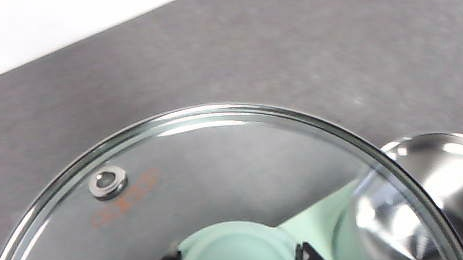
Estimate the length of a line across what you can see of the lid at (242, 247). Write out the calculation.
Real span ≈ 15.3 cm
Opposite edges: (5, 247), (461, 247)
Span in the image = 461 - 5 = 456 px
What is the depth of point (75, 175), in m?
0.165
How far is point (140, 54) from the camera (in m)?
0.596
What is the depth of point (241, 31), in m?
0.619
